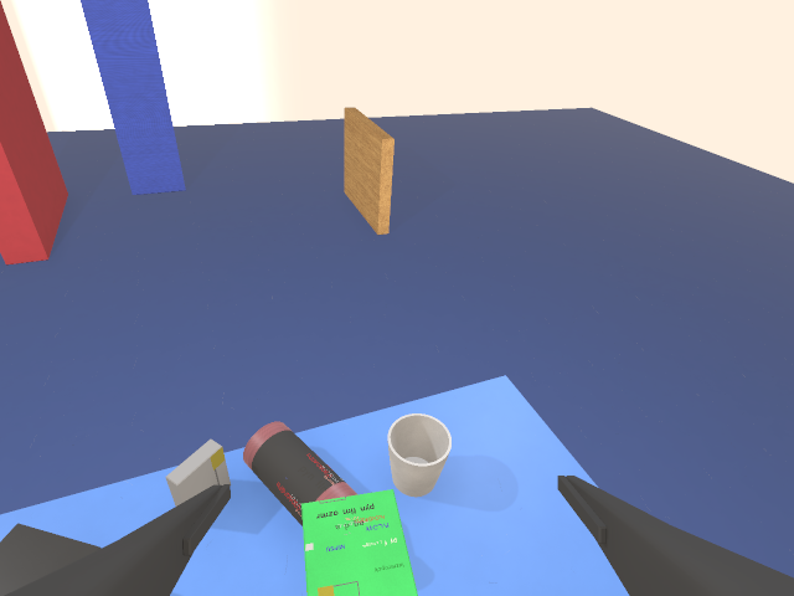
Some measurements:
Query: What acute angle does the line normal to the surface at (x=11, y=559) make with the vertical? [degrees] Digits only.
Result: 0
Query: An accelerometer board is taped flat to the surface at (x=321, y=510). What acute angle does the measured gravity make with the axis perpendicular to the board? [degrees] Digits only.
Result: 0
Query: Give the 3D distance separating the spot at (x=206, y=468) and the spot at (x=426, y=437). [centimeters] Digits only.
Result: 20.8
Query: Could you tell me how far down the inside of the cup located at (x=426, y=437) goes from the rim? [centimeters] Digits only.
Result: 5.6
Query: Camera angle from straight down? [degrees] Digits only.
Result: 55
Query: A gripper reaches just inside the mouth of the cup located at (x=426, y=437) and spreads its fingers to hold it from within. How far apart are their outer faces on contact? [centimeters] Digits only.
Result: 5.6
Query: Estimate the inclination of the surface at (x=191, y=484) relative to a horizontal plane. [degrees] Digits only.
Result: 90
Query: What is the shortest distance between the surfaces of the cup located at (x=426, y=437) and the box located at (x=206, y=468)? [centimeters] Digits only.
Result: 15.0
